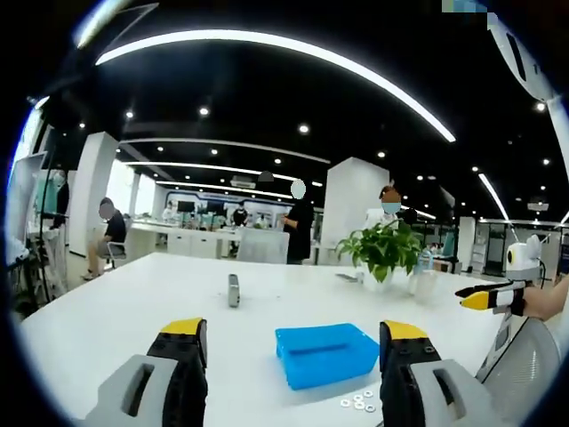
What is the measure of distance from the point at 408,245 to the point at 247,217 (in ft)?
15.925

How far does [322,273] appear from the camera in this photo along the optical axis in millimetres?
1066

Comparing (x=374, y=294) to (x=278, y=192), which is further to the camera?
(x=278, y=192)

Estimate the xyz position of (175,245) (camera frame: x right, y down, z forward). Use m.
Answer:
(-1.727, 0.192, 2.301)

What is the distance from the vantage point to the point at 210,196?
5.134 meters

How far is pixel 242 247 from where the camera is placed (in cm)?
165.6

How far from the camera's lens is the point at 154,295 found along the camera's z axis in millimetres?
412

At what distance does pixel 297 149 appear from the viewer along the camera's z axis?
3.589 m

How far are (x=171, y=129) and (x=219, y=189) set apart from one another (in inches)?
102.06

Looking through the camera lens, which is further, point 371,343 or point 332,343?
point 332,343

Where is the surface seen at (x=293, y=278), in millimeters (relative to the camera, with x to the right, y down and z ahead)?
(-9, 227, 884)

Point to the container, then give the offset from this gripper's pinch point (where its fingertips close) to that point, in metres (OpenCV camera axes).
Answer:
[325, 354], offset (0.056, 0.183, 0.194)

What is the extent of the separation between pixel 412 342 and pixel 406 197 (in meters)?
5.401

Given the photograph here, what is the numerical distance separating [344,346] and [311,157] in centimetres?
394.1

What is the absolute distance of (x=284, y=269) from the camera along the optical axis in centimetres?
107.6

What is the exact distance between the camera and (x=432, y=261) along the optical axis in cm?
66.7

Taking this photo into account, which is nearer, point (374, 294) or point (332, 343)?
point (332, 343)

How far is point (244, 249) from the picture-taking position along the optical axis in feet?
5.431
